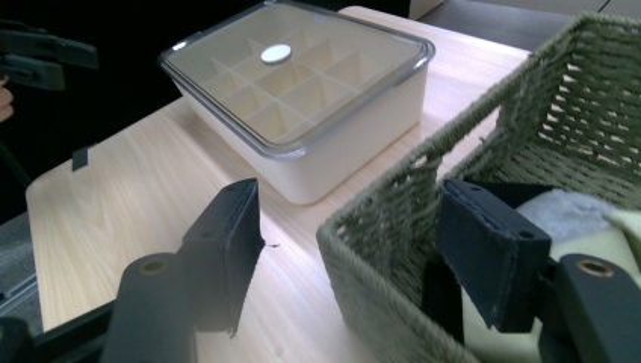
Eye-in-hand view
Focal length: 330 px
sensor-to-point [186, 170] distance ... 38.9 cm
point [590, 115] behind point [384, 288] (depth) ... 13.7 cm
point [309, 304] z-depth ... 25.5 cm
